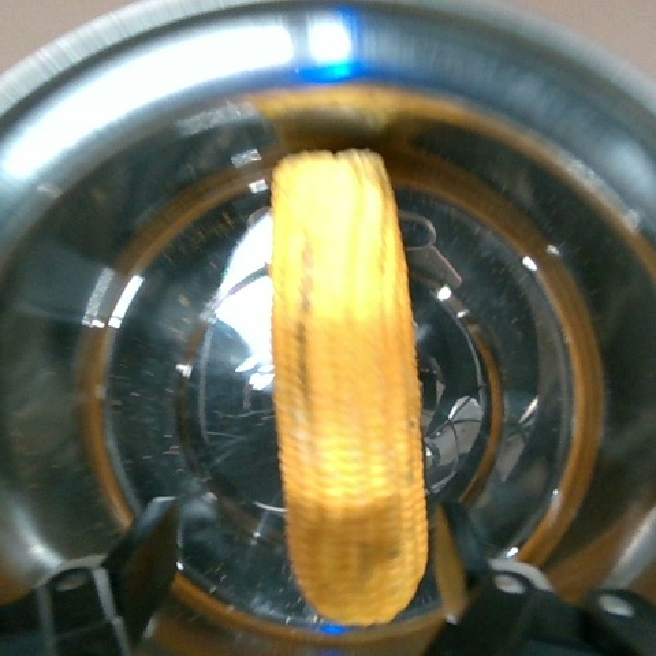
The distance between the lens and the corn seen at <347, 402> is 17.7 centimeters.
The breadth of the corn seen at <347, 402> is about 5.0 centimeters.
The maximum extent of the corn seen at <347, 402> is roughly 16.7 centimeters.
